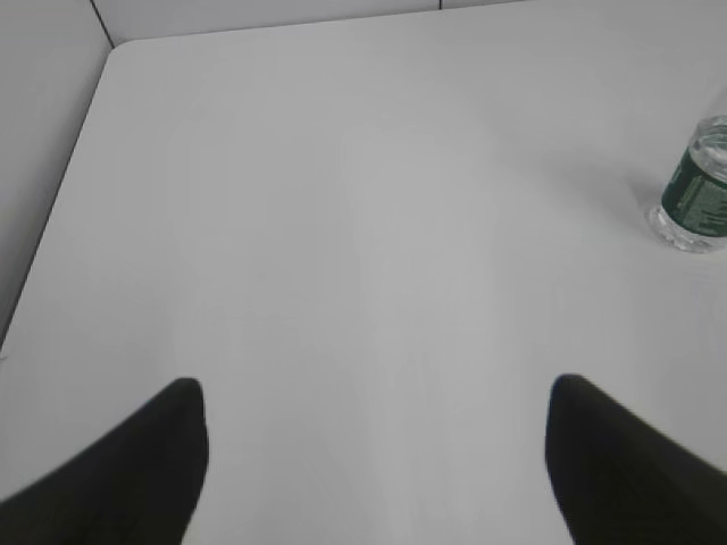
Query: gripper has to go left to reach the bottle at pixel column 690, row 216? (Y/N)
Result: N.
Query: Teleop check — nudging the hand 14 cm forward, would it still be short of the bottle at pixel column 690, row 216? (Y/N)
Result: Y.
